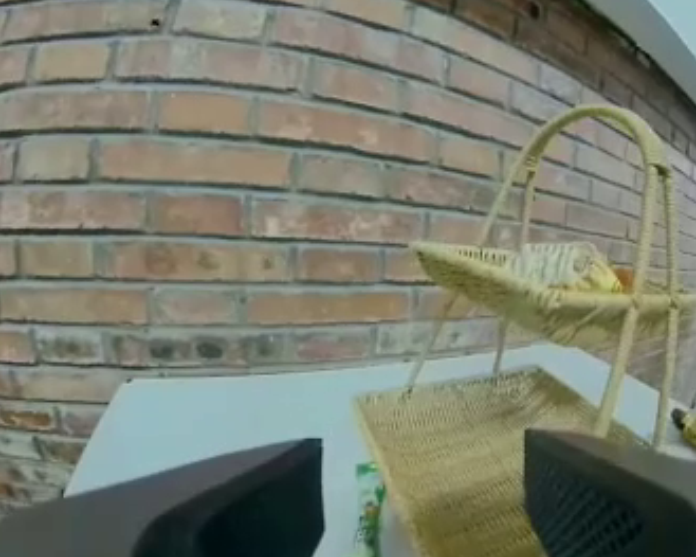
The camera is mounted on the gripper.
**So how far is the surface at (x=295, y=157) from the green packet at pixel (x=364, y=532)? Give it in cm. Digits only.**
39.3

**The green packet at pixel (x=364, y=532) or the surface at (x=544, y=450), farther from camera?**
green packet at pixel (x=364, y=532)

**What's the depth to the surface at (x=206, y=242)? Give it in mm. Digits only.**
390

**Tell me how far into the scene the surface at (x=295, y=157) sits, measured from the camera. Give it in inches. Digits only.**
15.3

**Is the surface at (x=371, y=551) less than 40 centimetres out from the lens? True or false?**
true

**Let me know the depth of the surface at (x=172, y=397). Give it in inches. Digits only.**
15.0

